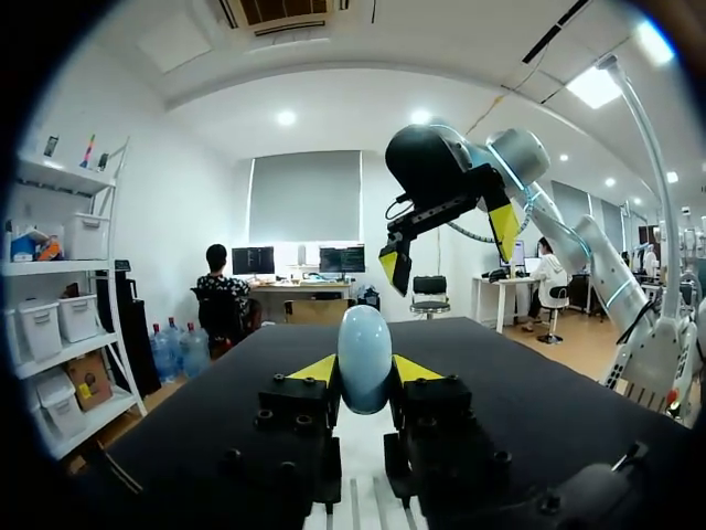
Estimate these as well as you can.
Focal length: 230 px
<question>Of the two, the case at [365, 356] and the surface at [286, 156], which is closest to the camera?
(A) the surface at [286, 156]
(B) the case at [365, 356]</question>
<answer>B</answer>
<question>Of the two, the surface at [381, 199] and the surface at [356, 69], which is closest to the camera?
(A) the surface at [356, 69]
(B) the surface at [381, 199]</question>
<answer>A</answer>
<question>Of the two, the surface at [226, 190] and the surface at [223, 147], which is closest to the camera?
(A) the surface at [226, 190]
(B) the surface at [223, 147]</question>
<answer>B</answer>
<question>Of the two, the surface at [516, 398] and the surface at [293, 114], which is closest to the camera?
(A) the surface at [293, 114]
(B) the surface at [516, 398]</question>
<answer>B</answer>
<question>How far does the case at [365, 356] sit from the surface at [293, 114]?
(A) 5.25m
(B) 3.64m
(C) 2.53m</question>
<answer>C</answer>
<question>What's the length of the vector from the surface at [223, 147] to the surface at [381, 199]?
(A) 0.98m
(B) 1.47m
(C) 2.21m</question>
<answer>C</answer>
